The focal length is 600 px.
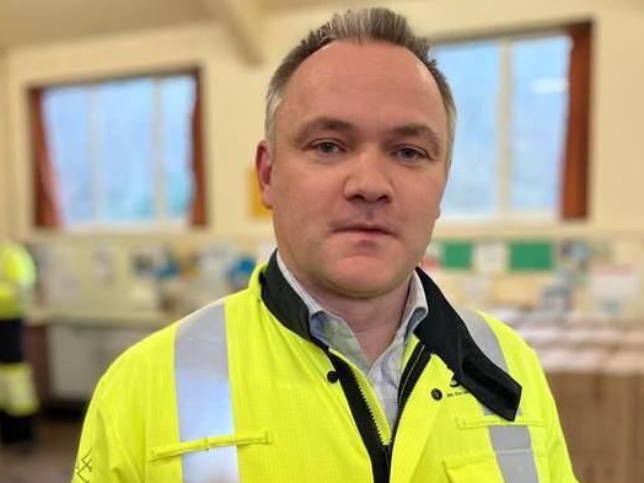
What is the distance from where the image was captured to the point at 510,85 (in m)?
3.78

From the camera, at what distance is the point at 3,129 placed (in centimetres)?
535

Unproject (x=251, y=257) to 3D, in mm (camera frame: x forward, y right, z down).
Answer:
(4422, -509, 116)

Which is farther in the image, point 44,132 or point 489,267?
point 44,132

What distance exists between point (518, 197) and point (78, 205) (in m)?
3.69

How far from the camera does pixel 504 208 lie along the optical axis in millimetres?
3866

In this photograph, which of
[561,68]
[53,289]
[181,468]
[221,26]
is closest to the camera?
[181,468]

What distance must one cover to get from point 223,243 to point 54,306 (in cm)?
176

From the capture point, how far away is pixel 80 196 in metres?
5.34

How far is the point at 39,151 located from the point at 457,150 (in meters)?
3.51

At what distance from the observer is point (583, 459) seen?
6.34 feet

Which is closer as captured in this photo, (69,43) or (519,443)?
(519,443)

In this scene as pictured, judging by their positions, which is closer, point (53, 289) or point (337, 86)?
point (337, 86)

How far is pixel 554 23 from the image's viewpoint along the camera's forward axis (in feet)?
11.6

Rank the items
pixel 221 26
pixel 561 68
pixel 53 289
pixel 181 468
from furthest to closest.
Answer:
pixel 53 289 > pixel 221 26 > pixel 561 68 > pixel 181 468

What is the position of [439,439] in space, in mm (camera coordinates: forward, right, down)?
(801, 157, 265)

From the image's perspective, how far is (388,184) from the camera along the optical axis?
753 millimetres

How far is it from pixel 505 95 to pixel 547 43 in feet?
1.31

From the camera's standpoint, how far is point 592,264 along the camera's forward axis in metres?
3.46

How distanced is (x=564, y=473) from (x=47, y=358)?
504cm

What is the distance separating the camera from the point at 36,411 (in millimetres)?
4868

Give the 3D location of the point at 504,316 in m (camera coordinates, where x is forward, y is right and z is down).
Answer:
(2.94, 0.90, 0.37)

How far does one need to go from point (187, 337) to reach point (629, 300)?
3.19 metres
